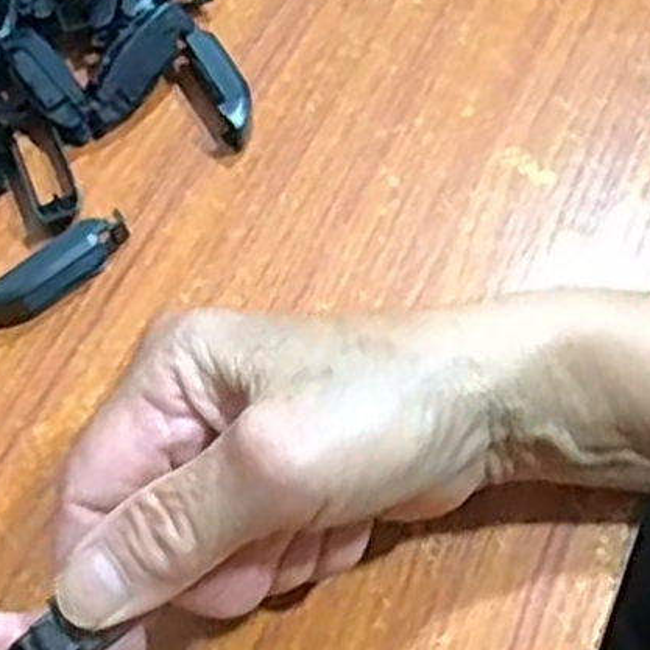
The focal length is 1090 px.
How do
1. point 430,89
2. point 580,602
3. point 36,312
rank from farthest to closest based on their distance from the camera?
point 430,89 > point 36,312 > point 580,602

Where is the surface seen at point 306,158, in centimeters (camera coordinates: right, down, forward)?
(-0.7, -5.9, 38.2)

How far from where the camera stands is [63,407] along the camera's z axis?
1.130 ft

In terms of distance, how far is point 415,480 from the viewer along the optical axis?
0.846ft

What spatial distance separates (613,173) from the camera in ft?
1.23

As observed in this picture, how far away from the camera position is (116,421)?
0.27m

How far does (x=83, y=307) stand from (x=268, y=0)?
0.14 metres

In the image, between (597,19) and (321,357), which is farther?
(597,19)

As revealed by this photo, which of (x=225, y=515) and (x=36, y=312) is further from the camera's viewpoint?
(x=36, y=312)

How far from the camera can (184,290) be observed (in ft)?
1.18

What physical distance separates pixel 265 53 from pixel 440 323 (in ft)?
0.60

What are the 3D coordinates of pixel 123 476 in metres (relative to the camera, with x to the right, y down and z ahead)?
(-0.048, 0.036, 0.266)

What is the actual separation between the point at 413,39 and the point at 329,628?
0.22 meters

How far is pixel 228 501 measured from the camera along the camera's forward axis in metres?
0.24

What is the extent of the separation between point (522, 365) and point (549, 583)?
78 mm

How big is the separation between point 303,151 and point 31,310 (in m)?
0.11

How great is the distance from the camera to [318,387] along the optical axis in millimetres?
246

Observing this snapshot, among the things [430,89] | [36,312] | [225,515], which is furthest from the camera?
[430,89]

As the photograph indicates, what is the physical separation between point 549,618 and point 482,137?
0.17 metres

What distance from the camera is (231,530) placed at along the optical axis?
0.24 meters

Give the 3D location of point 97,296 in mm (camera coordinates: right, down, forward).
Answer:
(-74, -9, 361)

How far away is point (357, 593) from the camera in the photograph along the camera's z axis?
31.2 centimetres

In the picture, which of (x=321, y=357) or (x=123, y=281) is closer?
(x=321, y=357)
